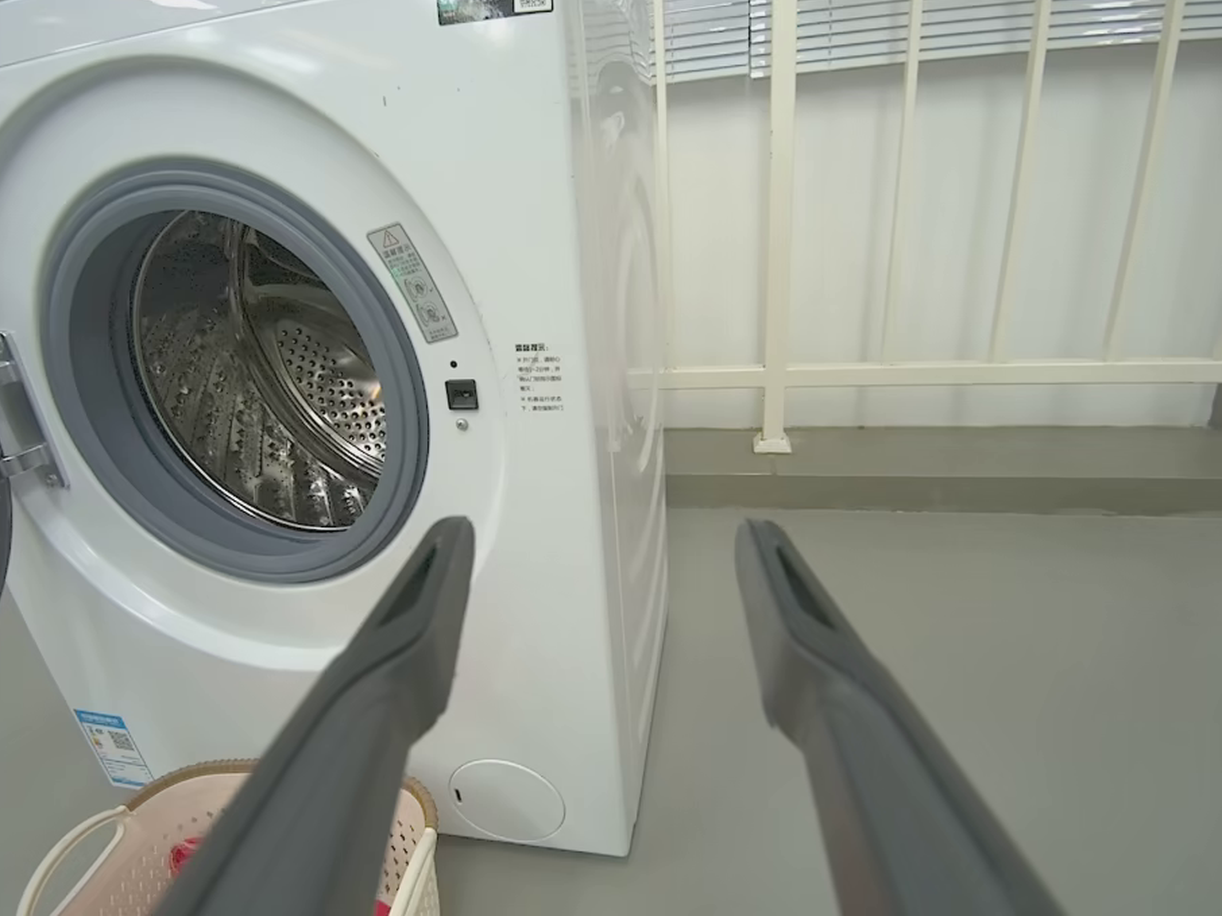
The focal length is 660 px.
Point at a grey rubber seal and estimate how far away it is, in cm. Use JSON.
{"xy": [256, 549], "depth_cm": 57.1}
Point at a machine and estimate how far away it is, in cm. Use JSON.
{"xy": [239, 331], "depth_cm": 78.3}
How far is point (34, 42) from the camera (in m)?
0.411
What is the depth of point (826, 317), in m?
1.220
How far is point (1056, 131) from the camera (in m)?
1.061
